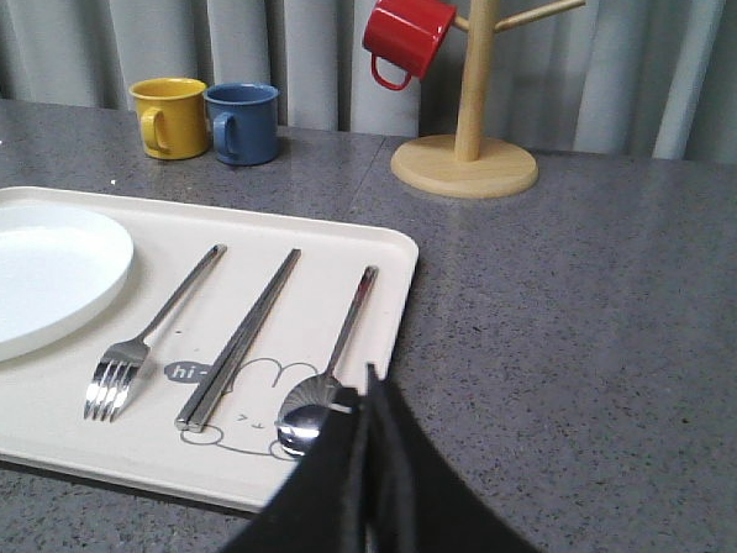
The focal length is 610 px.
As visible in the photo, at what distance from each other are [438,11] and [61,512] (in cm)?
48.7

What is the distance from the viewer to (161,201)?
20.20 inches

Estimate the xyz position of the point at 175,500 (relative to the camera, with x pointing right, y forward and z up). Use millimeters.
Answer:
(-89, 282, -103)

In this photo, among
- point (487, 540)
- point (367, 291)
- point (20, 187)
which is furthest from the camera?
point (20, 187)

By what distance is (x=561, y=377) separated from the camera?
36.1cm

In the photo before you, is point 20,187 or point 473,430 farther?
point 20,187

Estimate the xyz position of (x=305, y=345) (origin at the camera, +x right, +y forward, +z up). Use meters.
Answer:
(-0.039, 0.378, -0.043)

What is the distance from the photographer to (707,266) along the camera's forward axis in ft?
1.560

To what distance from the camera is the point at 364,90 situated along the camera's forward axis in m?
0.705

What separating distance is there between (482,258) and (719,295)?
166mm

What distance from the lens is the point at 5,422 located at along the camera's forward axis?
0.317m

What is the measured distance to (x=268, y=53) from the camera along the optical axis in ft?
2.342

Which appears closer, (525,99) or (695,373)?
(695,373)

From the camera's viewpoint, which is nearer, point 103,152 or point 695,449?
point 695,449

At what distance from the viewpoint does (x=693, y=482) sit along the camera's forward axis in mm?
300

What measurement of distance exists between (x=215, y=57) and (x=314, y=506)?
2.361 ft

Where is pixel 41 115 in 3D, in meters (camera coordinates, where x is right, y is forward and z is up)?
(-0.394, 0.728, 0.194)

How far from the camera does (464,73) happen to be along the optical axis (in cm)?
57.9

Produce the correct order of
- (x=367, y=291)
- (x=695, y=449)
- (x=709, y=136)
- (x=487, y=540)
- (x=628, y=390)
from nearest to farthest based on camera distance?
(x=487, y=540)
(x=695, y=449)
(x=628, y=390)
(x=367, y=291)
(x=709, y=136)

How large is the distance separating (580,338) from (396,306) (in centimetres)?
11.9

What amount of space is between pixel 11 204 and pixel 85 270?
151 millimetres

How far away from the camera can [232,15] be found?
687mm

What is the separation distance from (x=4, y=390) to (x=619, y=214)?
1.603 ft
